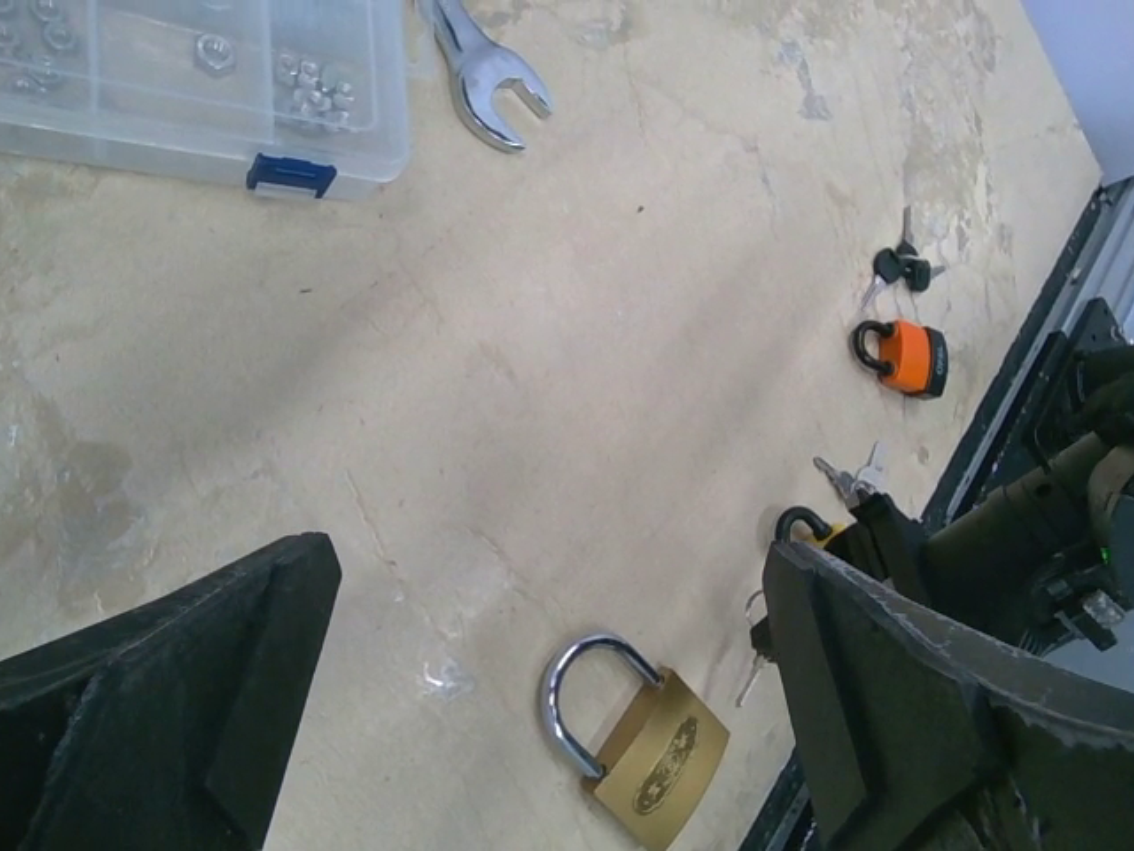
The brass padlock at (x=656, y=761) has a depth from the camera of 34.2 cm.
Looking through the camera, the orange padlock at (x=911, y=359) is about 48.7 cm away.
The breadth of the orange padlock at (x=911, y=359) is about 4.4 cm.
